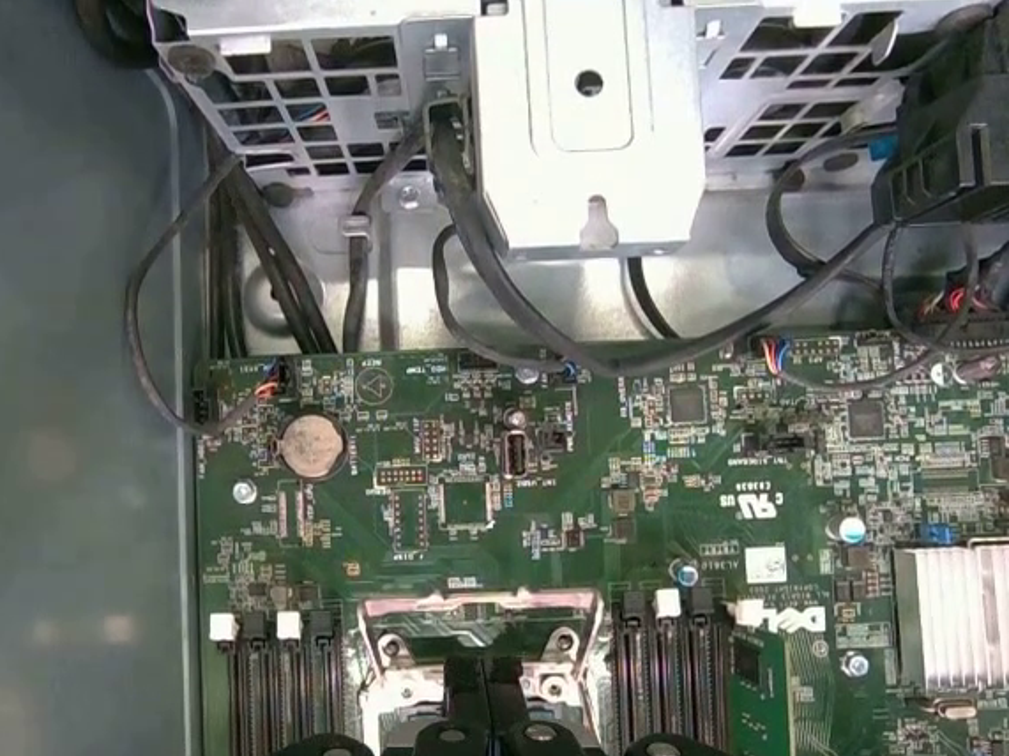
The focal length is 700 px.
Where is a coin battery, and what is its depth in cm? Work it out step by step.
Position in the image: (311, 447)
Edge pixels: (289, 469), (336, 421)
Apparent size = sqrt((336 - 289)^2 + (469 - 421)^2) = 67 px
Physical size: about 2.1 cm
Distance = focal length * physical size / apparent size = 700 * 2.1 / 67 = 21.9 cm
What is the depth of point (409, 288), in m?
0.25
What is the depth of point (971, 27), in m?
0.16
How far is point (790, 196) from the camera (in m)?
0.25
